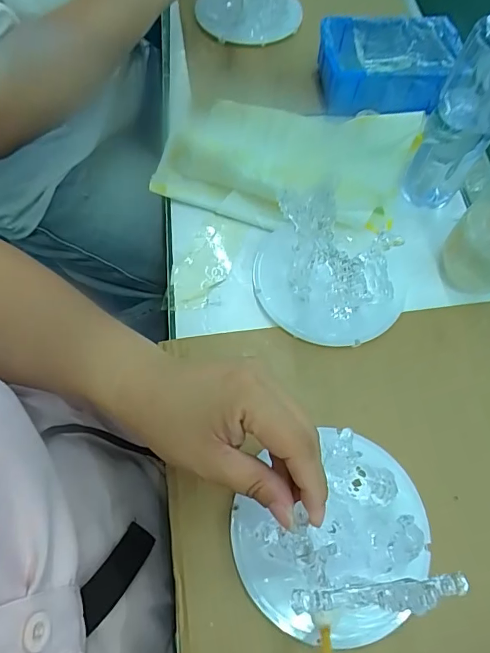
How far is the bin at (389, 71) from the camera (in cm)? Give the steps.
Opposite edges: (317, 58), (456, 58)
Physical size ≈ 14.7 cm
Size in pixels = 456 - 317 = 139 px
Focal length ≈ 450 px
Distance = focal length * physical size / size in pixels = 450 * 14.7 / 139 = 47.6 cm
